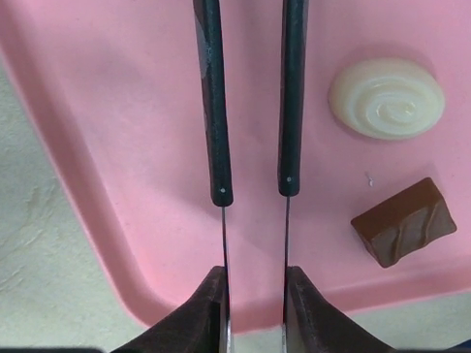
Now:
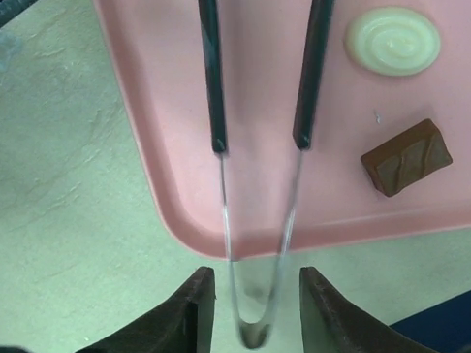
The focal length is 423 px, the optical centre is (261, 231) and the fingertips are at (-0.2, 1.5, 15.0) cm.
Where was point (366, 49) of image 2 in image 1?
[358, 113]
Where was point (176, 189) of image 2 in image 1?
[135, 264]
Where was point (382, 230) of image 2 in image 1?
[378, 296]
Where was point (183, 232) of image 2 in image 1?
[147, 308]
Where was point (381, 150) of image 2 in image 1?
[375, 218]
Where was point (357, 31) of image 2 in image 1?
[346, 91]
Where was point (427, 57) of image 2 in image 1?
[429, 120]
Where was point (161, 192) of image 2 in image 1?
[115, 268]
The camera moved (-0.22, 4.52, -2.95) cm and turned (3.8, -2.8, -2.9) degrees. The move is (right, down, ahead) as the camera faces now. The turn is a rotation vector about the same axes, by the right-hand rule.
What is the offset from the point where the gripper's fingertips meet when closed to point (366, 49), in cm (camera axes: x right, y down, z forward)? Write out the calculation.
Same point in image 1: (358, 113)
Lens distortion: small
With the camera's turn undone = (358, 113) rotated by (-3.8, 2.8, 2.9) degrees = (383, 147)
Shift in y = 147 - 49 = 98 px
Pixels from centre = 147 - 231 = -84 px
Depth = (focal length · move down - pixels from centre · move ahead) / shift = (423 · 4.52 - (-84) · (-2.95)) / 98 = (1911.96 - 247.8) / 98 = 1664.16 / 98 = 17.0 cm
Right of the camera = (x - centre x) · depth / focal length = (366 - 261) · 17.0 / 423 = 4.2 cm
Down from the camera = (y - centre y) · depth / focal length = (49 - 231) · 17.0 / 423 = -7.3 cm
From the fingertips = (right, down, depth) - fingertips = (4.2, -7.3, 17.0) - (-0.2, 1.5, 15.0) = (4.4, -8.8, 2.0) cm
Between the fingers? no
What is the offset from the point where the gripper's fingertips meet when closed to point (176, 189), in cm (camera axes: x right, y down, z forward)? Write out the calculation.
Same point in image 1: (135, 264)
Lens distortion: small
With the camera's turn undone = (135, 264) rotated by (-3.8, 2.8, 2.9) degrees = (154, 286)
Shift in y = 286 - 189 = 97 px
Pixels from centre = 286 - 231 = 55 px
Depth = (focal length · move down - pixels from centre · move ahead) / shift = (423 · 4.52 - 55 · (-2.95)) / 97 = (1911.96 - (-162.25)) / 97 = 2074.21 / 97 = 21.4 cm
Right of the camera = (x - centre x) · depth / focal length = (176 - 261) · 21.4 / 423 = -4.3 cm
Down from the camera = (y - centre y) · depth / focal length = (189 - 231) · 21.4 / 423 = -2.1 cm
From the fingertips = (right, down, depth) - fingertips = (-4.3, -2.1, 21.4) - (-0.2, 1.5, 15.0) = (-4.1, -3.6, 6.4) cm
Between the fingers? no
